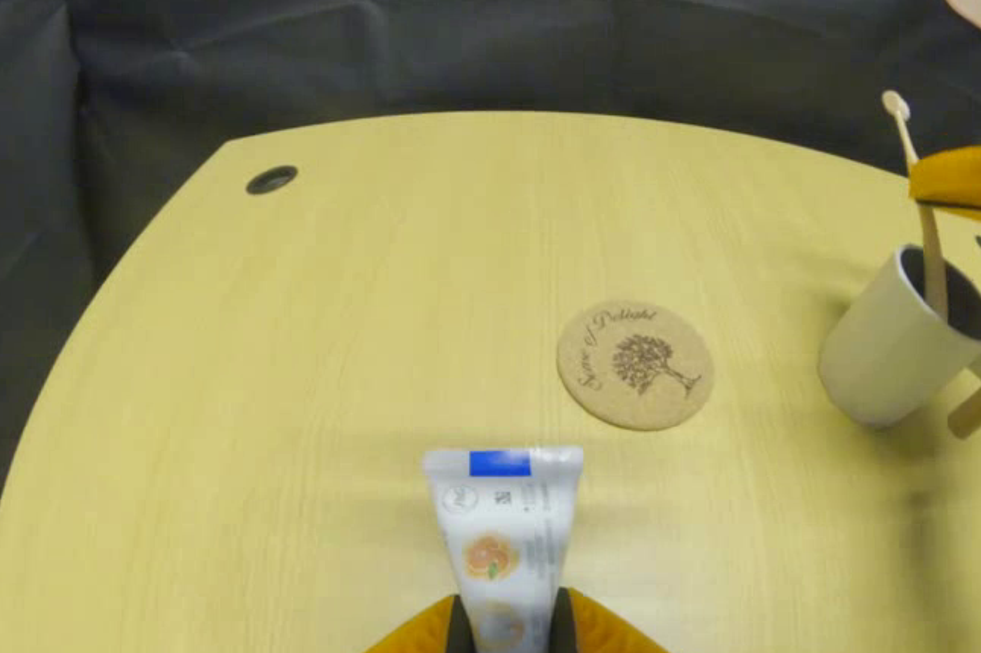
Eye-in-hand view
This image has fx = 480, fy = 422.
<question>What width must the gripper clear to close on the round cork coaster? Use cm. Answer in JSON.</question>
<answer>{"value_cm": 10.1}</answer>
